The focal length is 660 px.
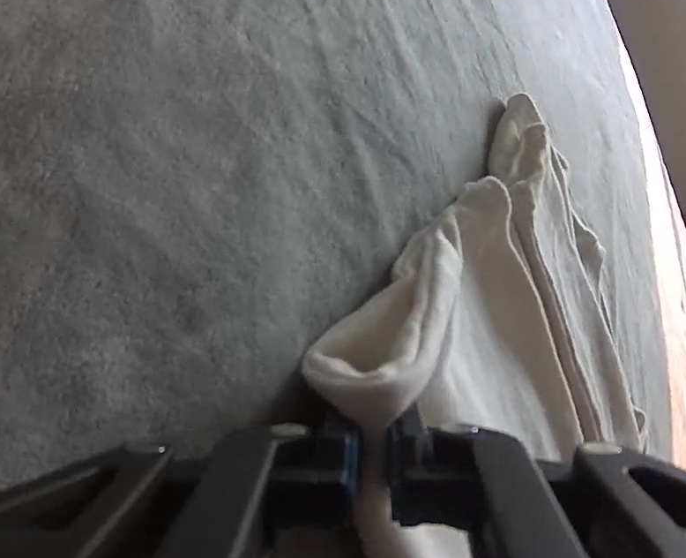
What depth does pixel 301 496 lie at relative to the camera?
0.320 ft

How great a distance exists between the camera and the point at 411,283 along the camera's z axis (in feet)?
0.577

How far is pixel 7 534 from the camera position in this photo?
0.215 ft

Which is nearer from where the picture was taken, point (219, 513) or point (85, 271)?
point (219, 513)

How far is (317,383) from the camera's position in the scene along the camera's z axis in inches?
5.46

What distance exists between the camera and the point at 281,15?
177 millimetres

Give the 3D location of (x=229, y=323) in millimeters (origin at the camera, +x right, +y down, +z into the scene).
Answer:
(-23, 9, 134)

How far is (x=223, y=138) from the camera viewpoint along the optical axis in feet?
0.478

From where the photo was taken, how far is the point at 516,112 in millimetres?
327

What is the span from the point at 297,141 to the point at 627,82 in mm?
1135

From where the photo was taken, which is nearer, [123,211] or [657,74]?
[123,211]

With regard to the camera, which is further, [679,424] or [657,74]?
[657,74]

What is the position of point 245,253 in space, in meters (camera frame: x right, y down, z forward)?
(-0.021, -0.005, 0.144)

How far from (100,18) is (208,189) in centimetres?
4.3

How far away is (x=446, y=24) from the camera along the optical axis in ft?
0.990

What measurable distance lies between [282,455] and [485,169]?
21.9cm

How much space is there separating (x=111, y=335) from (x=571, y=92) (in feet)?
1.754

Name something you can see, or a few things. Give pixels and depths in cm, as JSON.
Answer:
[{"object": "grey bed cover", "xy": [69, 18], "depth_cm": 11.4}, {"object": "white garment", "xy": [510, 274], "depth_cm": 22.9}]
